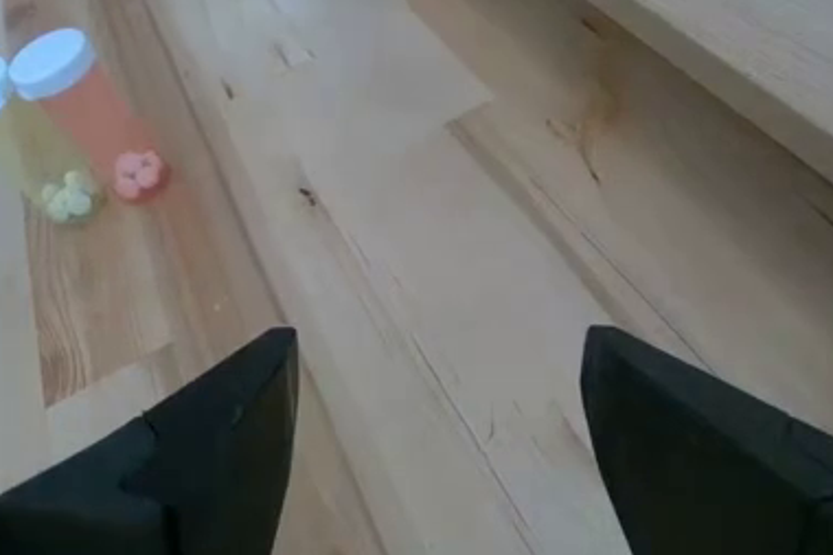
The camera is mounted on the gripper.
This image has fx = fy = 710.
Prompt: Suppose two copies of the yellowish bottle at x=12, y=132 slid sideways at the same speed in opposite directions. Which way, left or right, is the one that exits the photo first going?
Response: left

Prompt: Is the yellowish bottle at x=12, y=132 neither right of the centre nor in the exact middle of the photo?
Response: yes

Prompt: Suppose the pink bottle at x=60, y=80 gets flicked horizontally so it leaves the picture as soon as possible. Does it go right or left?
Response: left

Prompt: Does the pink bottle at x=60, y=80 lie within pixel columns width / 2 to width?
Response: no

